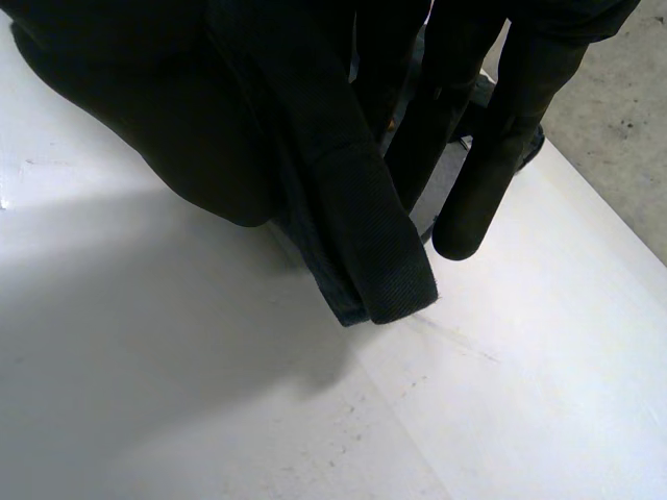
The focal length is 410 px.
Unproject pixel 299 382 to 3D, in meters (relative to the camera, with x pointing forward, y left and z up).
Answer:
(0.131, 0.010, -0.043)

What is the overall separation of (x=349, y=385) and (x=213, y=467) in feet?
0.171

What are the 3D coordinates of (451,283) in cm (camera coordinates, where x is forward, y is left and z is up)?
(20.9, -6.2, -1.9)

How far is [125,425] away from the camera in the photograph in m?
0.100

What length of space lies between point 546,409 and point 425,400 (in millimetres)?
79

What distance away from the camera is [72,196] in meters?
0.127

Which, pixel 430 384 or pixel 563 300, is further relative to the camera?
pixel 563 300

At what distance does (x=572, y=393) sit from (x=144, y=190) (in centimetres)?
22.5

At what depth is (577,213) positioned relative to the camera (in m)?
0.423

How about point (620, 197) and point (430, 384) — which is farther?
point (620, 197)

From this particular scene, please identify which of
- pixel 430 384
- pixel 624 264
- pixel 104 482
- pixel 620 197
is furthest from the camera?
pixel 620 197

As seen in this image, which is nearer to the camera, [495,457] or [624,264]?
[495,457]

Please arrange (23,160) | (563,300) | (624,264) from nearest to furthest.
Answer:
(23,160) → (563,300) → (624,264)

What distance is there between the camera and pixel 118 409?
3.96 inches

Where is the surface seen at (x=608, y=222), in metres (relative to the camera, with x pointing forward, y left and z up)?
(0.487, -0.333, 0.029)

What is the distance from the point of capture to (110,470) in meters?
0.093

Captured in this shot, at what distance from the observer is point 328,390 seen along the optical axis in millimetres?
135

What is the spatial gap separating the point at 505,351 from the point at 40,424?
187 mm

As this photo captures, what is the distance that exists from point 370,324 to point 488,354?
6.8 cm

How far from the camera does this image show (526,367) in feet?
0.666

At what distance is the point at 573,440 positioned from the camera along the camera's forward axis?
190 mm

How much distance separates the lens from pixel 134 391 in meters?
0.105

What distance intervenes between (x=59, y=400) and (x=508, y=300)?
21.2 centimetres
